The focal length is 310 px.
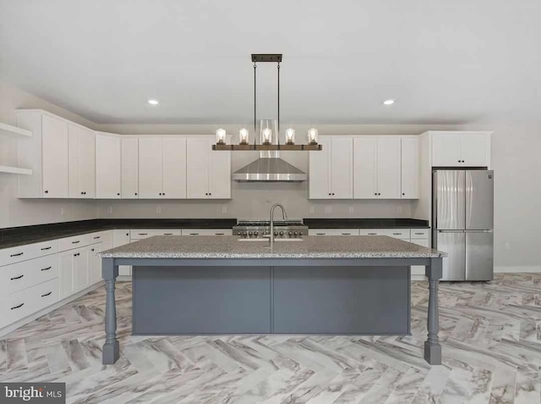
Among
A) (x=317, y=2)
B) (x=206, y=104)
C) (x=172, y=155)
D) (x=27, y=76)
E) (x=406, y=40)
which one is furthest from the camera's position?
(x=172, y=155)

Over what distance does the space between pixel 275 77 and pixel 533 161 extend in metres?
5.12

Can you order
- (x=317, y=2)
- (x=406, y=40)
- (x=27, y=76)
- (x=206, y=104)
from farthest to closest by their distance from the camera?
(x=206, y=104), (x=27, y=76), (x=406, y=40), (x=317, y=2)

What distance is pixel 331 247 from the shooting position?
2.64 metres

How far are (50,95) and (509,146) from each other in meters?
7.27

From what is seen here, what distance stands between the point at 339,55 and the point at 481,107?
2.90 m

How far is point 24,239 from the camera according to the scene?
11.3 feet

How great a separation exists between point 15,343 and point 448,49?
473 cm

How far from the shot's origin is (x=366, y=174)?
532 centimetres

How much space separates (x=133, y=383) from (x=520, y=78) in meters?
4.77

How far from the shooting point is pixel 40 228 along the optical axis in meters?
4.17

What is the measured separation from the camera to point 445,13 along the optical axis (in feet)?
7.55

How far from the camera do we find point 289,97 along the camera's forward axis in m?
4.11

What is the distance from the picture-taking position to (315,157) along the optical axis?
5.30 meters

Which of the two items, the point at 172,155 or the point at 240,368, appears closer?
the point at 240,368

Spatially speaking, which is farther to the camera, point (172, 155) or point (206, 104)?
point (172, 155)

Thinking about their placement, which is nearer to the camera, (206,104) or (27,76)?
(27,76)

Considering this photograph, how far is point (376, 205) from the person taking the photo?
565 centimetres

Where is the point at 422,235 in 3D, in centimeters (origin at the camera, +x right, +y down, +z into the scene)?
(244, 54, 500)

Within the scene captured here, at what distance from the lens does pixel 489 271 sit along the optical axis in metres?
4.86

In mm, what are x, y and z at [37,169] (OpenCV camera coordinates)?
(-2860, -395, 3824)

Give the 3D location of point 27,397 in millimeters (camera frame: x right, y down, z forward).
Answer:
(-1595, 1281, 2043)

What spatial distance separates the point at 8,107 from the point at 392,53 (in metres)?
4.34
